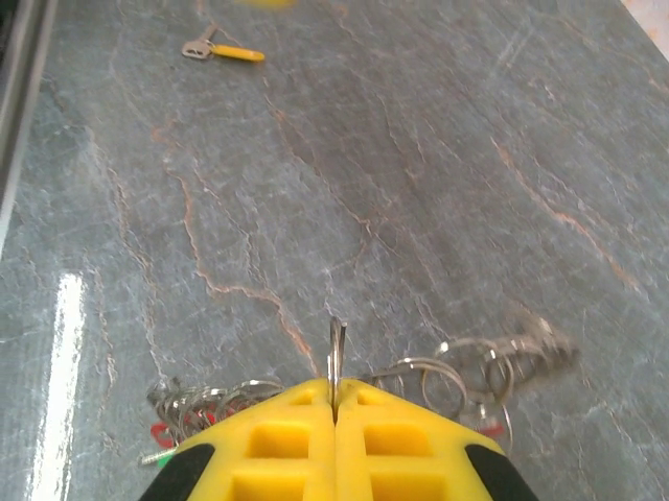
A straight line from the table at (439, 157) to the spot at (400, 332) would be 17.0 cm long.
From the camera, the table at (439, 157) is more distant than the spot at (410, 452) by 29.1 cm.
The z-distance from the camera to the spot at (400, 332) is 27.7 cm.
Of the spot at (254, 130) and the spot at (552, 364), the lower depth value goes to the spot at (552, 364).
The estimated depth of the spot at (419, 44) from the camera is 44.0 cm.
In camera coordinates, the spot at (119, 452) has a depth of 21.5 cm.
